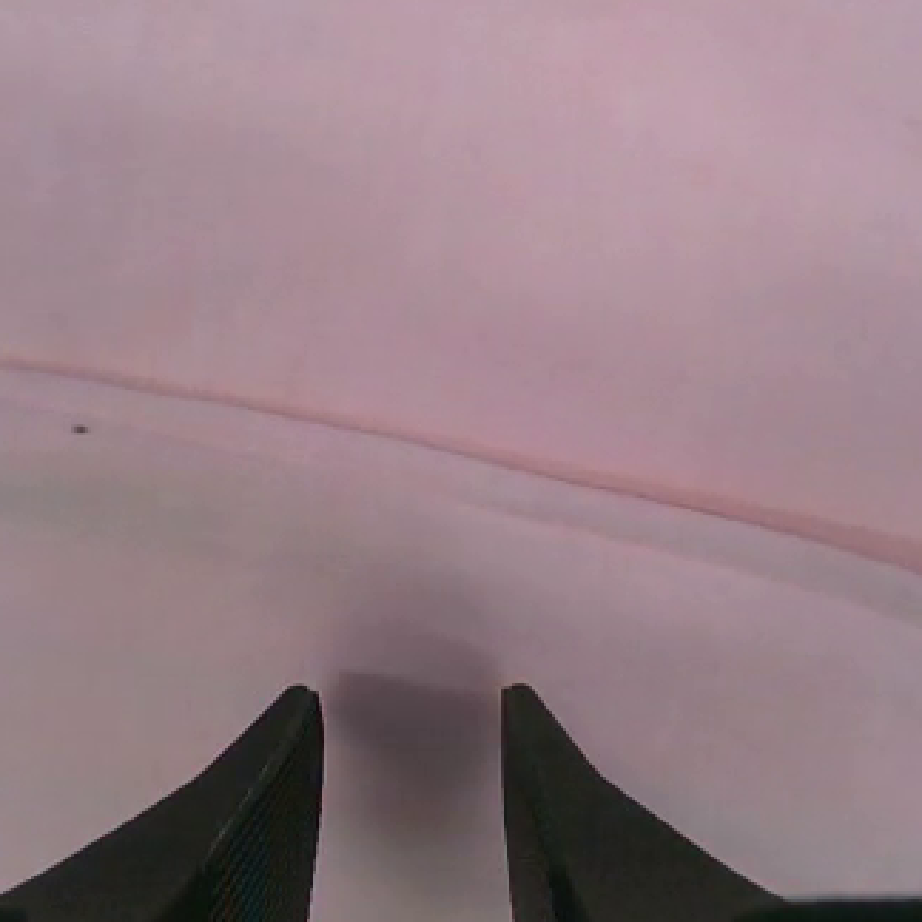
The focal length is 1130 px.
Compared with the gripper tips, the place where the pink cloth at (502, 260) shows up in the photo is higher.
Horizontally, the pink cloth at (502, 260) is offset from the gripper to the right.
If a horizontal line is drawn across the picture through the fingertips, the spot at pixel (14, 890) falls below it.
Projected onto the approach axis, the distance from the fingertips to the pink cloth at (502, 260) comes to 5cm.
